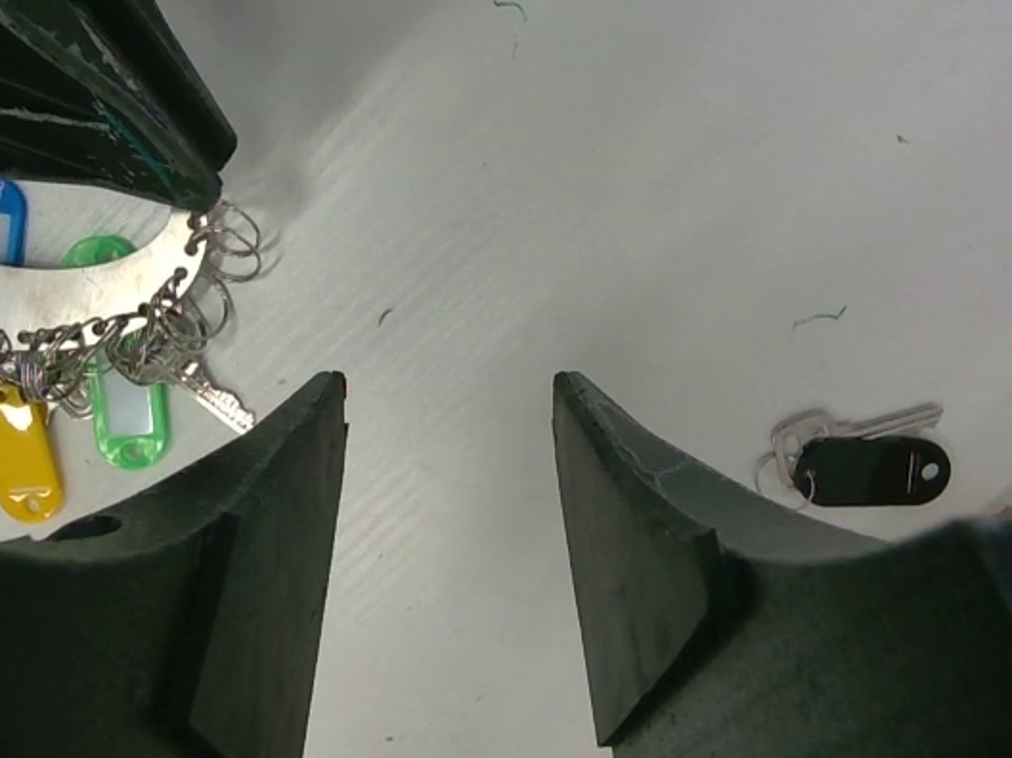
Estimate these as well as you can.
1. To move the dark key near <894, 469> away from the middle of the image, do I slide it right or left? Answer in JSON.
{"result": "right"}
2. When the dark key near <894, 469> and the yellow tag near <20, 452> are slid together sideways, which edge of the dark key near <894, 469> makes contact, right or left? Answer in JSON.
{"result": "left"}
